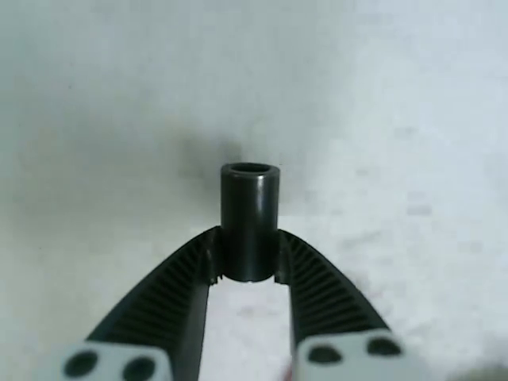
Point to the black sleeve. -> <250, 208>
